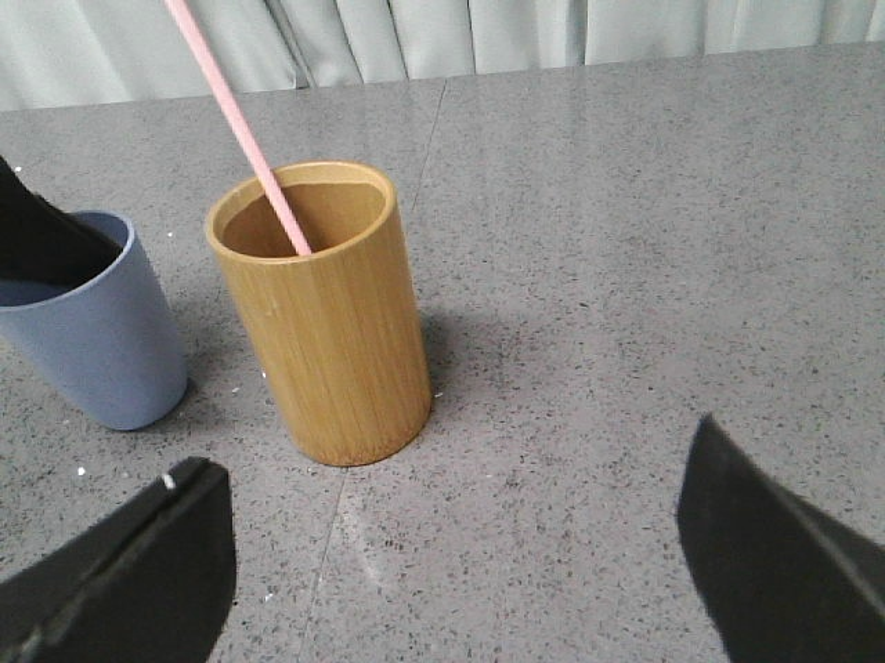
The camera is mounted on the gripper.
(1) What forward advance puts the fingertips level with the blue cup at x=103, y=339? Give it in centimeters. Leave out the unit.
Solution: 20.9
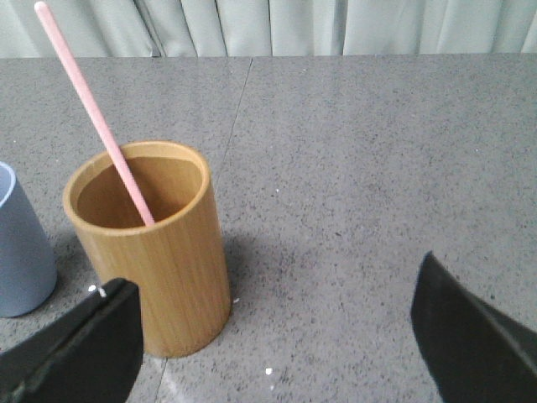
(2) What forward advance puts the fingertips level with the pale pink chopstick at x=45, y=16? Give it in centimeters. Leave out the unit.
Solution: 14.6
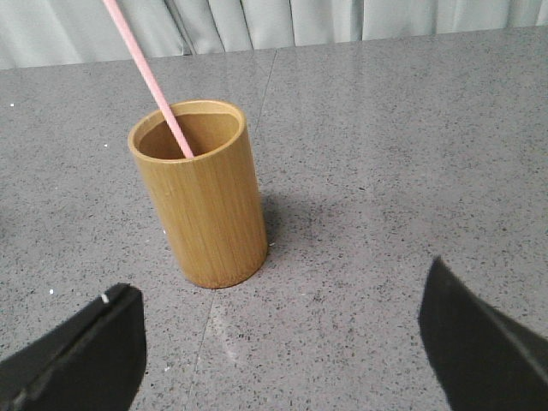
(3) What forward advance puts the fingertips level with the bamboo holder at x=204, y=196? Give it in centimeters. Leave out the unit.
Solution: 16.6
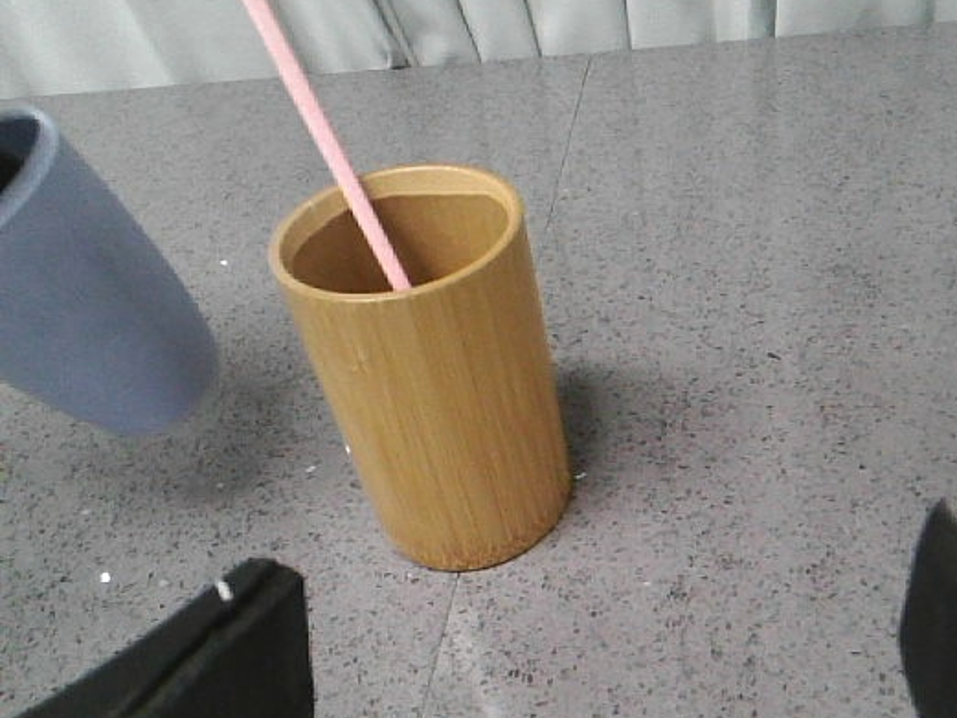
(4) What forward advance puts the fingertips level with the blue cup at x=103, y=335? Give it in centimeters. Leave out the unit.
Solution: 19.8
